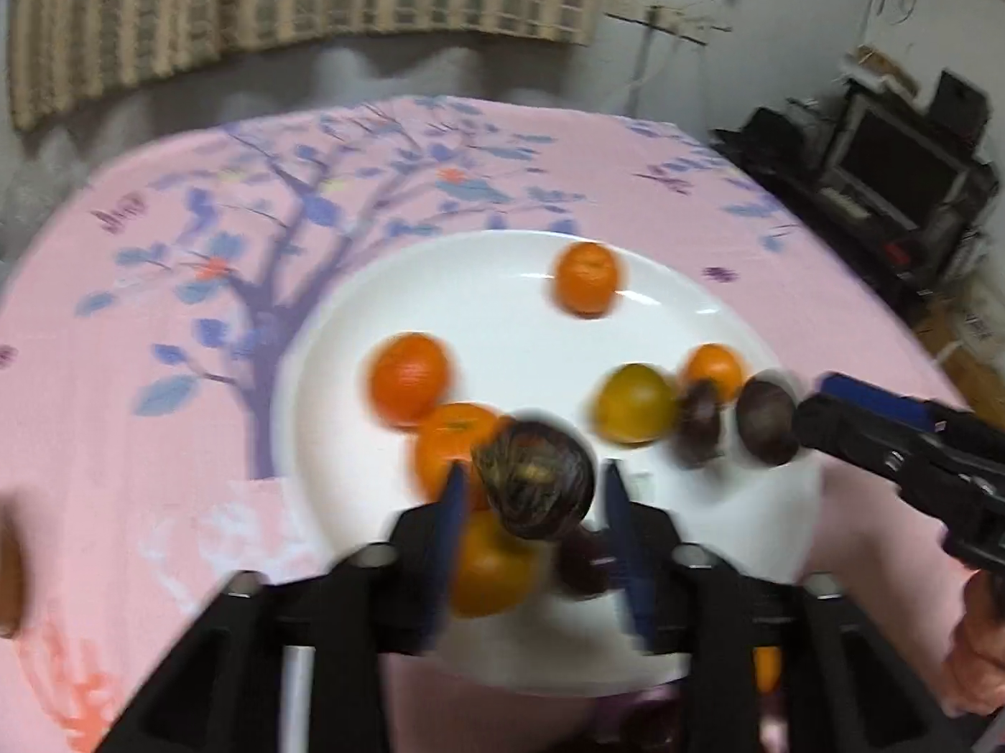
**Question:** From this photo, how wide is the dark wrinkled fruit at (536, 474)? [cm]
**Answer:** 2.8 cm

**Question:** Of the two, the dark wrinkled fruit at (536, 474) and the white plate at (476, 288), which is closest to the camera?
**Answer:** the dark wrinkled fruit

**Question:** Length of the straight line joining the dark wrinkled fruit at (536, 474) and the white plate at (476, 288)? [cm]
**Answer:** 17.4 cm

